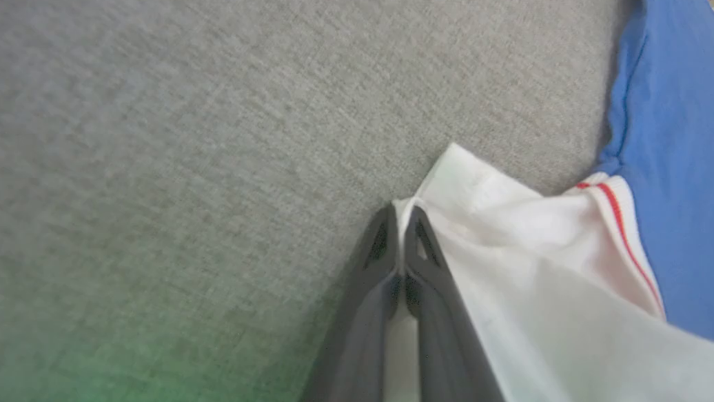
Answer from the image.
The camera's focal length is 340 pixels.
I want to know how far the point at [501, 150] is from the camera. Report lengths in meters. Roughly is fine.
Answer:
It's about 0.10 m away.
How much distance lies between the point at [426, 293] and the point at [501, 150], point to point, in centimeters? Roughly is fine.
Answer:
It comes to 5 cm.
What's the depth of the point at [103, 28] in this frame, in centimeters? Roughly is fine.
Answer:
Around 7 cm.
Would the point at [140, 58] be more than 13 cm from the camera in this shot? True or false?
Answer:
false
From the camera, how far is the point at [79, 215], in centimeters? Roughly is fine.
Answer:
It's 7 cm away.
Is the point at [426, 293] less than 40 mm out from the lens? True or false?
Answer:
false
